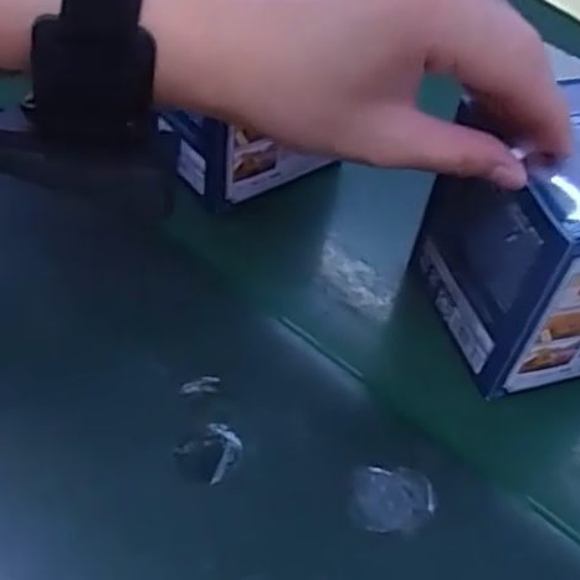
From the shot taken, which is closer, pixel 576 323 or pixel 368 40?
pixel 368 40

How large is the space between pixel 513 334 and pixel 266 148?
5.57 inches

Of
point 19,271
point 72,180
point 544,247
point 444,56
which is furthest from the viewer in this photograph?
point 19,271

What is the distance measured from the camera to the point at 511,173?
259 mm

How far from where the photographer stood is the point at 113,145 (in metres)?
0.268

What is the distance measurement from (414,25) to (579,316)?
126 millimetres

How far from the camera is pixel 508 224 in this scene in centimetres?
27.4

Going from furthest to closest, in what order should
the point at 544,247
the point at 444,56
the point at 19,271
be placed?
the point at 19,271
the point at 544,247
the point at 444,56

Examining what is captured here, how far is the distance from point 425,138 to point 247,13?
0.219 feet

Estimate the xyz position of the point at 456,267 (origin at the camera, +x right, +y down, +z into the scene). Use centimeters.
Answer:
(6.9, -0.9, 31.6)

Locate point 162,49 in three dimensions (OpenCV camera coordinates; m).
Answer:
(-0.038, -0.071, 0.234)

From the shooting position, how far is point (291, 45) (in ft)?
0.749

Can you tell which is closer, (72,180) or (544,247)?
(544,247)

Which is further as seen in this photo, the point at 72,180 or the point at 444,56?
the point at 72,180

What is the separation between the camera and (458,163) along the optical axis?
25.5cm

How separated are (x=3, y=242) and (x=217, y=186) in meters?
0.109

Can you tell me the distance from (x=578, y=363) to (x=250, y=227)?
6.51 inches

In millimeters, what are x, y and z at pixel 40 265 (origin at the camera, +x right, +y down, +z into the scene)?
(-122, -12, 381)

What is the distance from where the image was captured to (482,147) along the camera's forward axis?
256 mm

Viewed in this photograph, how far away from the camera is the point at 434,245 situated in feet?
1.080

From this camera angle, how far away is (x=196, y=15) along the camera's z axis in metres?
0.235

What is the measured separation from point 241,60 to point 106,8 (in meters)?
0.041

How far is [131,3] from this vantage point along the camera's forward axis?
0.229 meters
